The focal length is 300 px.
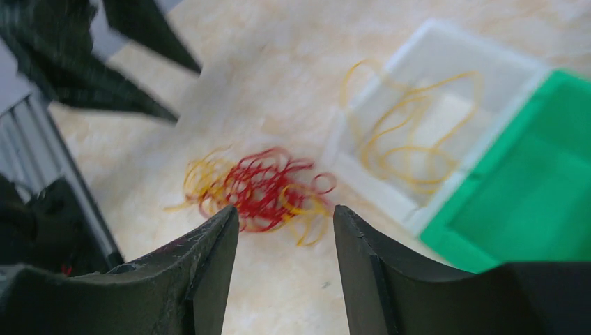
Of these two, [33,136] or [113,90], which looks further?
[33,136]

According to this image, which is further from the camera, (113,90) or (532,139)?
(532,139)

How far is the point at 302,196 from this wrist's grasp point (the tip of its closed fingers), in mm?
192

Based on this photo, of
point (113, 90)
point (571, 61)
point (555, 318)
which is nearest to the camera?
point (555, 318)

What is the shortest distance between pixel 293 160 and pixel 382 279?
293 mm

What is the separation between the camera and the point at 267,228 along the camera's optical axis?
32.9cm

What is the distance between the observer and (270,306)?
305mm

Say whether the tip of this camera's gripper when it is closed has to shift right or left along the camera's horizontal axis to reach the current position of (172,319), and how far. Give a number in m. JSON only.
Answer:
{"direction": "left", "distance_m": 0.022}

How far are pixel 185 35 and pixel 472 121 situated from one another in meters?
0.439

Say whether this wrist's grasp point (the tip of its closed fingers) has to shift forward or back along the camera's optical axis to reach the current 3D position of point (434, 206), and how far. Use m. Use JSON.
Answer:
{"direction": "forward", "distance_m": 0.103}

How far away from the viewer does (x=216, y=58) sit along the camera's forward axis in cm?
45.4

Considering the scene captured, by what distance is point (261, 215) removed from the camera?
0.331 meters

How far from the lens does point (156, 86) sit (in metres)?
0.460

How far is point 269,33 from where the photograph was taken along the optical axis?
0.449 meters

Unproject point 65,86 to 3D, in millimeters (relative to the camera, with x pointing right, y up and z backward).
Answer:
(-153, 55, -198)

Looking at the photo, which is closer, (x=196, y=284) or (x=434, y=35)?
(x=196, y=284)

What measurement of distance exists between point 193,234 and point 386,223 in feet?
0.808

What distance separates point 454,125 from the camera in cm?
33.0

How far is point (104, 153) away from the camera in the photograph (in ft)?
1.415

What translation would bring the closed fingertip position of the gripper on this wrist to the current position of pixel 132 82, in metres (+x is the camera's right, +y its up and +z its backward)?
(-0.107, 0.080, -0.055)

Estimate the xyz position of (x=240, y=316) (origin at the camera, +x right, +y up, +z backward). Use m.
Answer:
(-0.056, -0.150, -0.307)

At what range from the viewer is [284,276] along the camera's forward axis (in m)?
0.313

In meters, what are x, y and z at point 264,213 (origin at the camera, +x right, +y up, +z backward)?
(-0.034, -0.048, -0.331)

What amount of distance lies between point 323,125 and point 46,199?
387mm

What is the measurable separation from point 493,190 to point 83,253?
1.545ft

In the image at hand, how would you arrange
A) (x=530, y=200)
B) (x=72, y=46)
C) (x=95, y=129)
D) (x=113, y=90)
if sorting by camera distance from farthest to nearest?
(x=95, y=129)
(x=530, y=200)
(x=113, y=90)
(x=72, y=46)

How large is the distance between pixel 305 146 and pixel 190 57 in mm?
167
